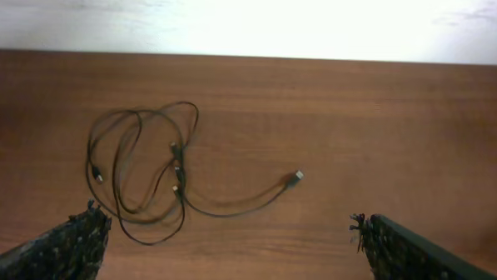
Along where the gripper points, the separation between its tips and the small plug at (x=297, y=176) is 342 mm.
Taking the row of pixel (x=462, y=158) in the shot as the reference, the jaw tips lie below it.
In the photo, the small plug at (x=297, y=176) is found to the right of the gripper.
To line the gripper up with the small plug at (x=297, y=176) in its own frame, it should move 103 mm right and 224 mm down.
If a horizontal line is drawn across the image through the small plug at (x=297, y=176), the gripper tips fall below it.
